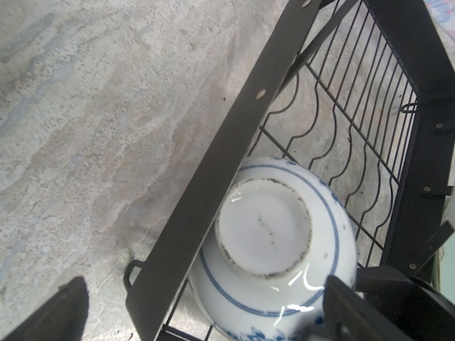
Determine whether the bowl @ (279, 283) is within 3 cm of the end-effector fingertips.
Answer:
No
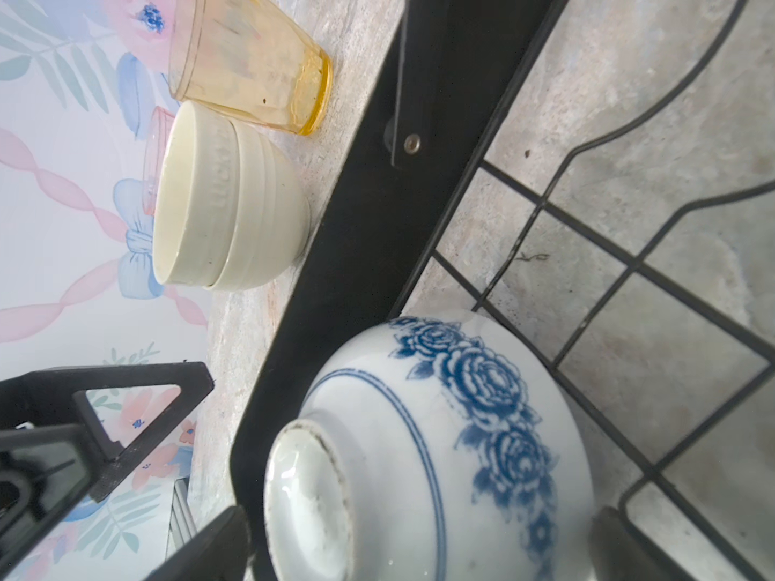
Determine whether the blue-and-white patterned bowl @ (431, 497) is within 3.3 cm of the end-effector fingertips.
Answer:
Yes
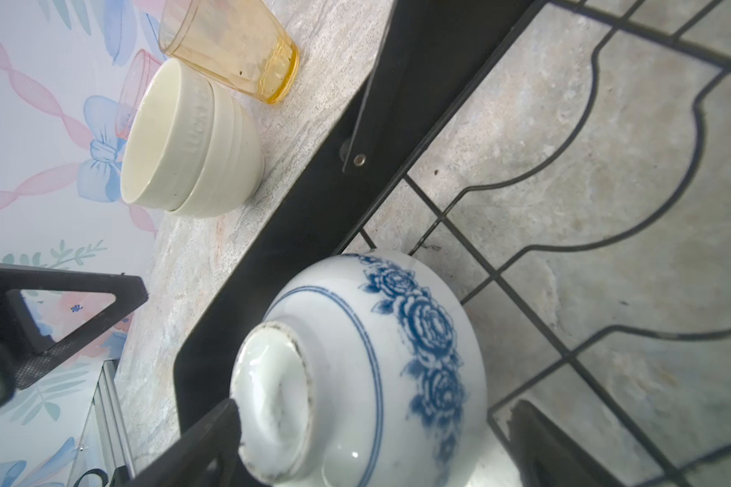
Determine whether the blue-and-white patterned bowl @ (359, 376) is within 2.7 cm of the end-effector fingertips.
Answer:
Yes
